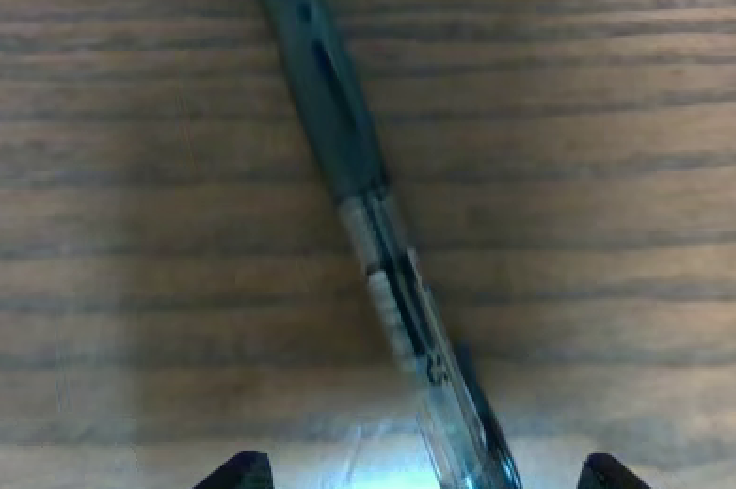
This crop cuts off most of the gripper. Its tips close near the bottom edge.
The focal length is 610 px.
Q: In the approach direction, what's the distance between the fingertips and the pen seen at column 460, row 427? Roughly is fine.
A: About 2 cm.
